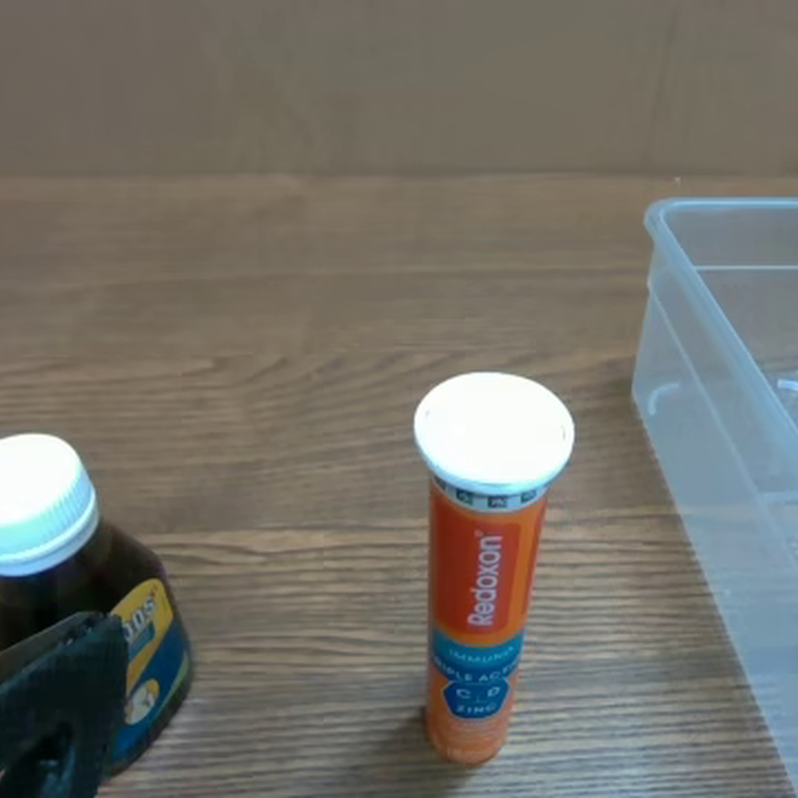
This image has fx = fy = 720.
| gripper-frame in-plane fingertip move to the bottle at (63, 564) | 3.9 inches to the left, then 1.6 inches down. |
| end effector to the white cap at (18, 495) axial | 2.7 inches. |
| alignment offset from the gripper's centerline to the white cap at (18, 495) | 4.1 inches to the left, then 0.8 inches down. |
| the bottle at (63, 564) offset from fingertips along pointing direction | 2.7 inches. |
